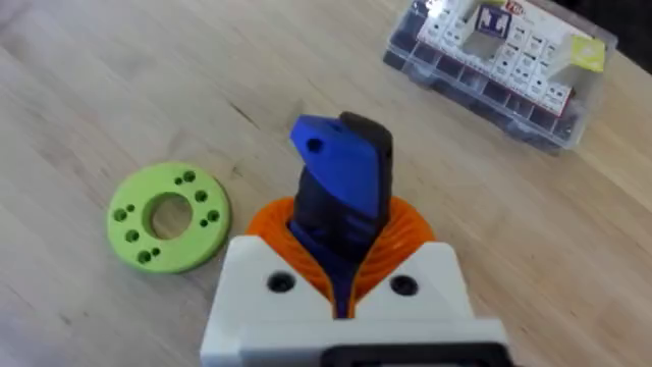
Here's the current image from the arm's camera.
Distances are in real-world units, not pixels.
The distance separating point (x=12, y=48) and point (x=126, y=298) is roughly 0.24 m.
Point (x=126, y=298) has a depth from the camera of 0.29 m.
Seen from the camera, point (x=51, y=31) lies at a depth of 0.33 m.
